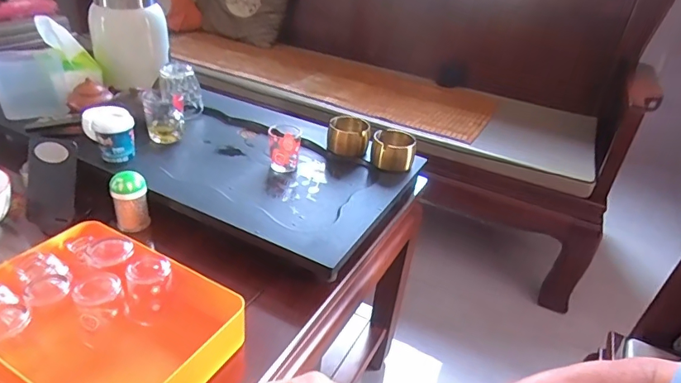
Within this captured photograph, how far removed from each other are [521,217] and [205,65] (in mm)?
1153

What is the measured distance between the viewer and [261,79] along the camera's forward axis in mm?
1623

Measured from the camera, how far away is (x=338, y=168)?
83.4 cm

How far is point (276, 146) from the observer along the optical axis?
783 mm

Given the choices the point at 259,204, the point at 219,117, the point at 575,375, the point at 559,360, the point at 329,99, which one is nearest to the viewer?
the point at 575,375

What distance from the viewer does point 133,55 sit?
3.277 feet

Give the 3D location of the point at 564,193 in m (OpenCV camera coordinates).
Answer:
(0.589, 0.007, 1.226)

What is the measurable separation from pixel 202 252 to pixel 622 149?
3.333ft

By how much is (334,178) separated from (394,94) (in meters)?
1.018

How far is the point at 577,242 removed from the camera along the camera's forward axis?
124.6cm

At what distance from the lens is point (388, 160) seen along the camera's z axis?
794 millimetres

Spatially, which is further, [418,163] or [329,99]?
[329,99]

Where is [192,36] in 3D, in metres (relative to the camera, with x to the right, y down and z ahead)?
(-0.617, -0.646, 1.955)

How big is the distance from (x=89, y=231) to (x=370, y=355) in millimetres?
655

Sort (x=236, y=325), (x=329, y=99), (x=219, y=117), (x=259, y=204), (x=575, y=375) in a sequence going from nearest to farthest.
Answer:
(x=575, y=375), (x=236, y=325), (x=259, y=204), (x=219, y=117), (x=329, y=99)

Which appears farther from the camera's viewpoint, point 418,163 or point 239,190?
point 418,163

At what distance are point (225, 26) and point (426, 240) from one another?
49.18 inches

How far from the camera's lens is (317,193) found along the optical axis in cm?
75.6

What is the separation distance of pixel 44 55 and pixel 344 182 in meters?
0.683

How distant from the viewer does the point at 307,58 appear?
184.8cm

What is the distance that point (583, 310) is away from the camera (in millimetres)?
1343

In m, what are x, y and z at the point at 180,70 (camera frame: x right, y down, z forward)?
(-0.317, -0.239, 0.927)

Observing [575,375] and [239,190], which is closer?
[575,375]
